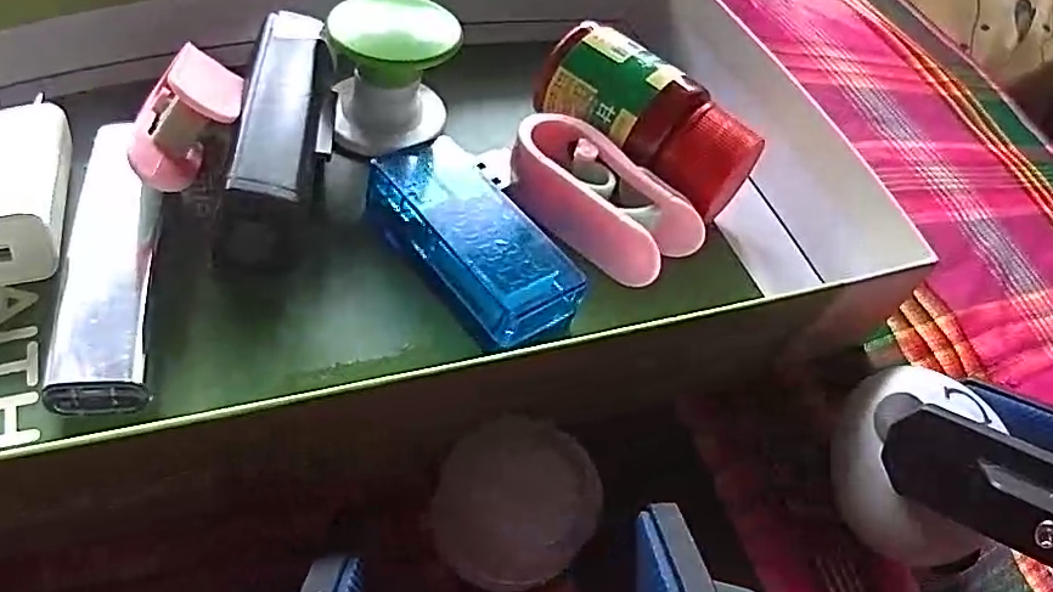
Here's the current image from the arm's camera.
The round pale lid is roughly 2.8 cm across.
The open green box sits 12.0 cm from the camera.
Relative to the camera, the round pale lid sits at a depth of 12.0 cm.
